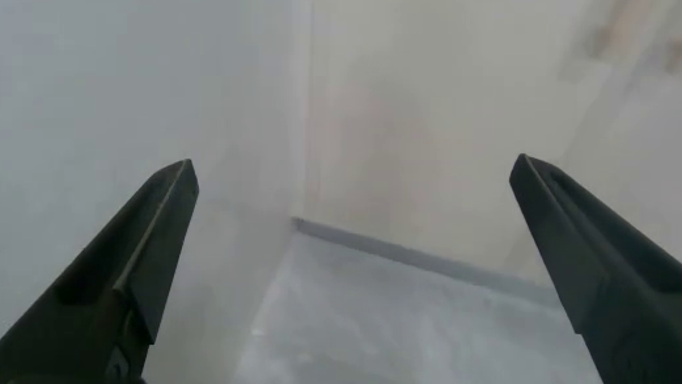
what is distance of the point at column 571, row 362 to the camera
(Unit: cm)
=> about 85.1 centimeters
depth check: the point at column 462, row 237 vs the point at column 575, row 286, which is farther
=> the point at column 462, row 237
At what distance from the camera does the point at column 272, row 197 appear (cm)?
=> about 73.1 centimeters
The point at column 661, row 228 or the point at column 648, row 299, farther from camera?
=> the point at column 661, row 228
